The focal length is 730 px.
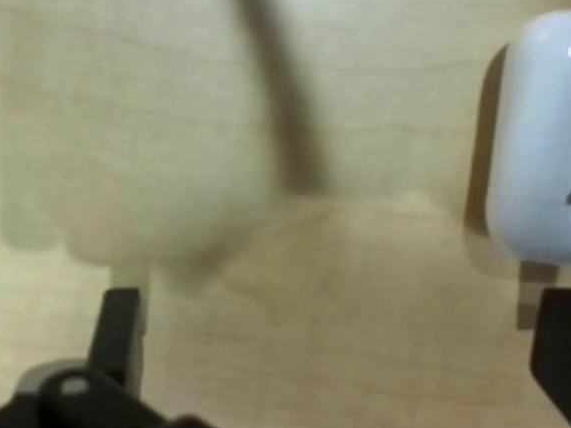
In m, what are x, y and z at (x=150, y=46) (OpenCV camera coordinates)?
(-0.030, -0.037, 0.161)

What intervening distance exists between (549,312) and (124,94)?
0.336 feet

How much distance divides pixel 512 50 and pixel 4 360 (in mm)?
131

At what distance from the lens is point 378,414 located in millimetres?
175

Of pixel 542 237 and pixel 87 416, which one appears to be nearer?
pixel 87 416

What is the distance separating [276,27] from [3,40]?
60 mm

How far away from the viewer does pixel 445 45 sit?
16.9 centimetres

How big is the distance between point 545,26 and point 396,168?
0.135ft

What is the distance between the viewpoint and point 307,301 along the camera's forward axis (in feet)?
0.559

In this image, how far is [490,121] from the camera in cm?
17.2

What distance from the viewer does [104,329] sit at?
0.131 m

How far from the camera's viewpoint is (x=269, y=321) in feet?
0.557

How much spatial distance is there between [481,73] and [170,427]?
4.45 inches

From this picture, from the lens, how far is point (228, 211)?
0.166 meters

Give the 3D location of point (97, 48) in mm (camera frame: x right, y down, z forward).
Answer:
(-42, -37, 160)

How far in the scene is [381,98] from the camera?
16.8cm

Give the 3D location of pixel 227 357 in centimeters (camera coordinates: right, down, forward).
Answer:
(-1.4, 3.4, 16.9)

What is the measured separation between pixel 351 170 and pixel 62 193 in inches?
2.59

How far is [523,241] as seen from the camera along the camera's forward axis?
0.161 m
